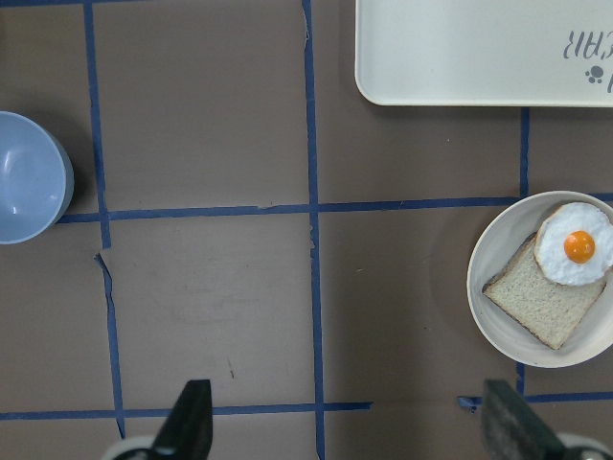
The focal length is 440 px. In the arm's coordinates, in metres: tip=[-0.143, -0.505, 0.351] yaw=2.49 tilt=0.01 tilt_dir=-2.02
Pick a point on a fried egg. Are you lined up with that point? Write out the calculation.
Fried egg: at (573, 249)
Spot straight below the gripper: (320, 252)
Offset right in the picture ≈ 0.274 m
Offset up in the picture ≈ 0.005 m
Picture right, in the arm's axes = (cos(yaw), sin(yaw)) = (cos(2.49), sin(2.49)) = (-0.795, 0.606)
Picture up, in the arm's axes = (-sin(yaw), cos(yaw)) = (-0.606, -0.795)
Move = offset right × picture right + offset up × picture up = 0.274 × (-0.795, 0.606) + 0.005 × (-0.606, -0.795) = (-0.221, 0.162) m
New position = tip + move = (-0.143, -0.505) + (-0.221, 0.162) = (-0.364, -0.343) m
Length of the move = √((-0.221)² + 0.162²) = 0.274 m
Lined up (within 0.02 m)? 0.274 ≥ 0.02, so no
